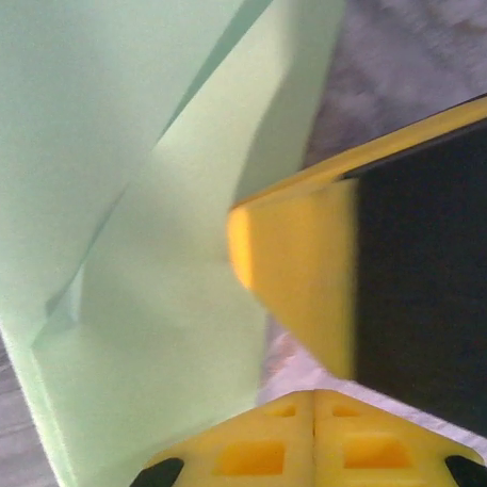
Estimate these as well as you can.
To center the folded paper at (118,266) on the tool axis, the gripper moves 1.5 inches left and 1.3 inches up.
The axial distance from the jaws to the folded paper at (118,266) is 0.2 inches.
